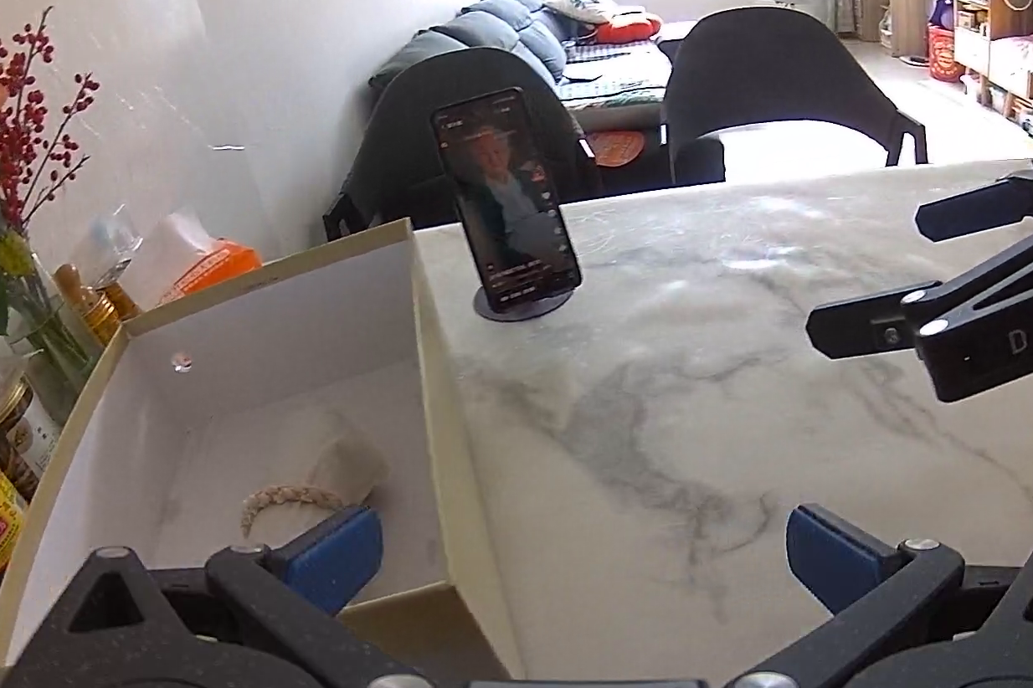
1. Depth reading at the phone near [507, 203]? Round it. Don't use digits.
Forty-six centimetres
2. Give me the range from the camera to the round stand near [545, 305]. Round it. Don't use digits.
Fifty-one centimetres
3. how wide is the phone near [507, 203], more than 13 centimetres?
Nope
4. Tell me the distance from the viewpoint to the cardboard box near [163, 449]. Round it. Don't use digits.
Forty-one centimetres
